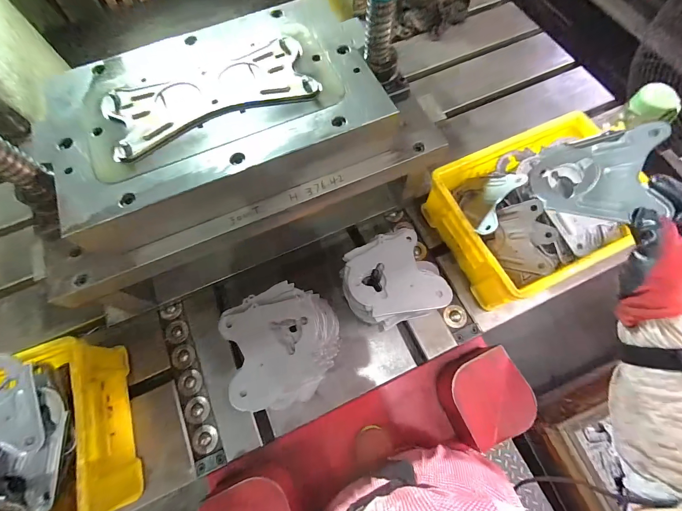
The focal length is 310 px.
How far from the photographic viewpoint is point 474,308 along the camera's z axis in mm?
598

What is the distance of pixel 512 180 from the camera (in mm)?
539

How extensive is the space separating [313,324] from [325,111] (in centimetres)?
31.2

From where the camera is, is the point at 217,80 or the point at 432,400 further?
the point at 432,400

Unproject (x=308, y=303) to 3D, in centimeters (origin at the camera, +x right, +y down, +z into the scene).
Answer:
(-5.1, 7.4, 47.5)

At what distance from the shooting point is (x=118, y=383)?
1.742ft

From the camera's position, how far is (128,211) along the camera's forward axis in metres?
0.40

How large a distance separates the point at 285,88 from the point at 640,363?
550 mm

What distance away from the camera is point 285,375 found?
0.44 metres

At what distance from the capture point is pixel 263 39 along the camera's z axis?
492 mm

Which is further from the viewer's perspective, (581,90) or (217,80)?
(581,90)

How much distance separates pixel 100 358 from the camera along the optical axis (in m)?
0.51

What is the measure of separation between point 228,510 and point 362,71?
2.224ft

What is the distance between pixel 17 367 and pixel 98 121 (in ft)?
1.23

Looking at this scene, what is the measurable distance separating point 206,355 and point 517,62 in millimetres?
1100

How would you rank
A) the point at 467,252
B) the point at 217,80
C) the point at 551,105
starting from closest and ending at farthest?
the point at 217,80 → the point at 467,252 → the point at 551,105

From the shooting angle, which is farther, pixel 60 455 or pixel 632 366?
pixel 60 455

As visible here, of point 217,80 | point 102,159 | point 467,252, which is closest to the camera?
point 102,159

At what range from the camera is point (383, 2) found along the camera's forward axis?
43.8 centimetres

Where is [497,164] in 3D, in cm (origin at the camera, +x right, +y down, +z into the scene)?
(30.1, -17.5, 59.0)

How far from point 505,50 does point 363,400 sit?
100.1cm

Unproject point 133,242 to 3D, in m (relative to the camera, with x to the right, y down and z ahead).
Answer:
(-0.311, -0.019, 0.460)

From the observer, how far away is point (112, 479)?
451mm
